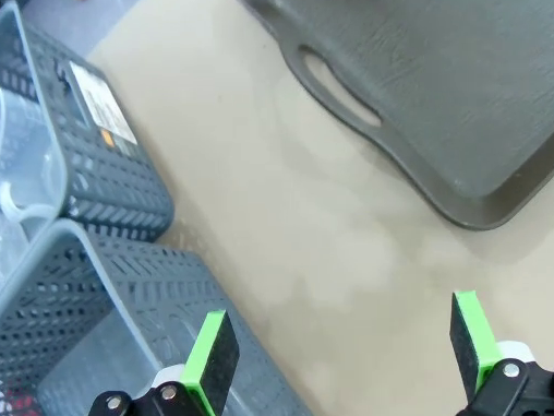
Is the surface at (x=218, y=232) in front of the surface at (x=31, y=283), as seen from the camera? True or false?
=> false
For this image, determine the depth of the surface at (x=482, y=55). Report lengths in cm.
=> 24.6 cm
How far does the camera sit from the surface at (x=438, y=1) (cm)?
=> 26.0 cm
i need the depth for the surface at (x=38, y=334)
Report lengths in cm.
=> 27.2 cm
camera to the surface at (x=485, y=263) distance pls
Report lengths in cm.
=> 23.9 cm
